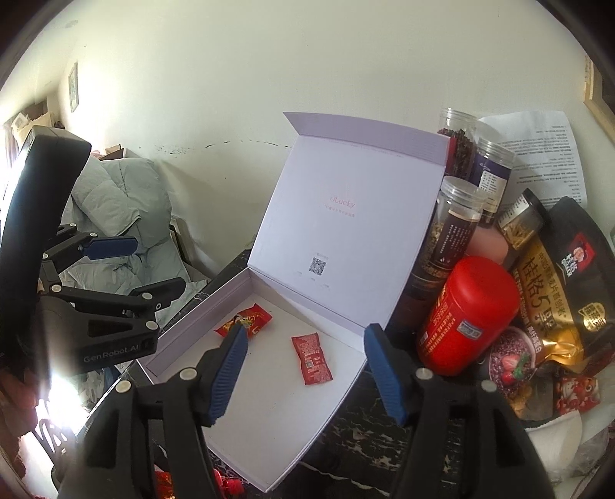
Prompt: How wide does the red ketchup sachet at (x=314, y=369) measure?
Response: about 3.3 centimetres

Prompt: Camera-to-red ketchup sachet at (x=314, y=369) range?
Response: about 28.9 centimetres

